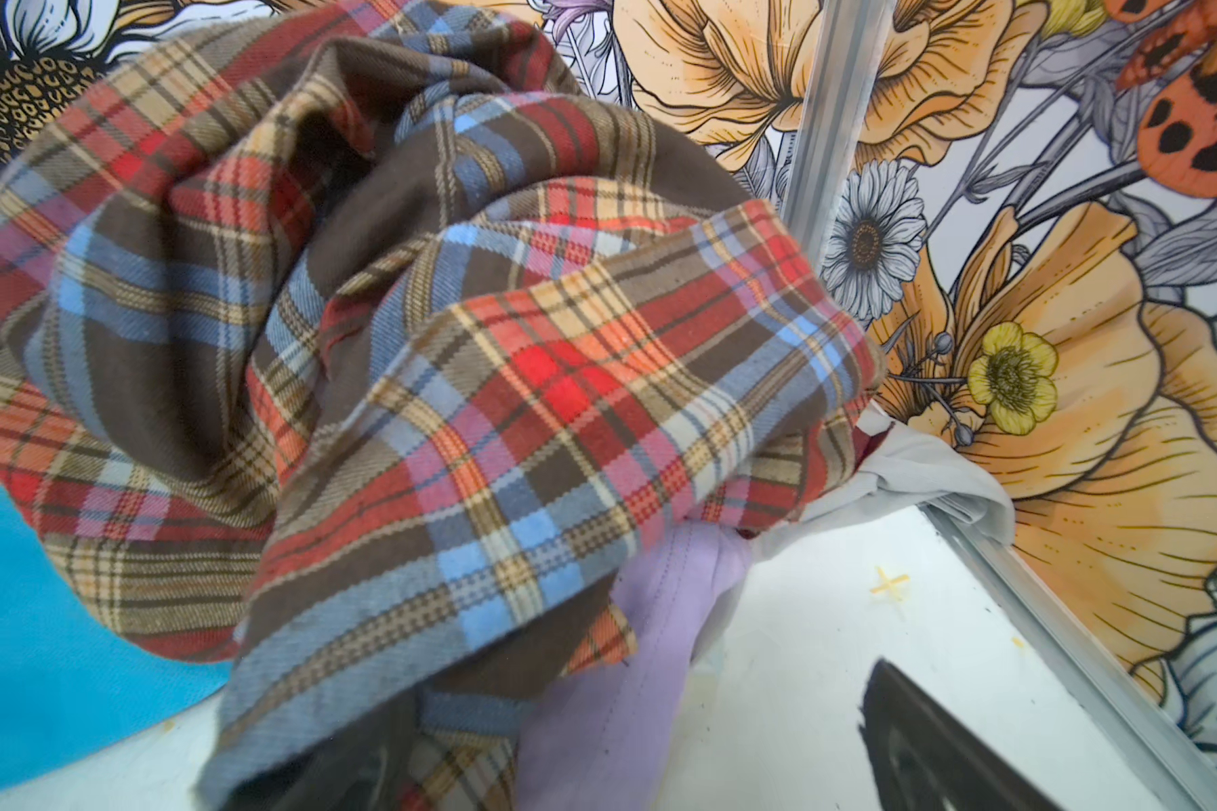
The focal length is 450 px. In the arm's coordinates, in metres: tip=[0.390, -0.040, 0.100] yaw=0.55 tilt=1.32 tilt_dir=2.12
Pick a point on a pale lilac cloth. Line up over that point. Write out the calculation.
Pale lilac cloth: at (598, 728)
Where the gripper would land: (629, 774)
Offset right in the picture: about -0.009 m
Offset up in the picture: about 0.010 m
Picture right, in the arm's axes = (cos(yaw), sin(yaw)) = (cos(0.55), sin(0.55)) = (0.853, 0.523)
Picture up, in the arm's axes = (-sin(yaw), cos(yaw)) = (-0.523, 0.853)
Move = offset right * picture right + offset up * picture up = -0.009 * (0.853, 0.523) + 0.010 * (-0.523, 0.853) = (-0.013, 0.004) m
Goal = tip + move = (0.390, -0.040) + (-0.013, 0.004) = (0.377, -0.036) m
Distance to move = sqrt((-0.013)^2 + 0.004^2) = 0.014 m
Lined up to begin with (within 0.02 m)? 0.014 < 0.02, so yes
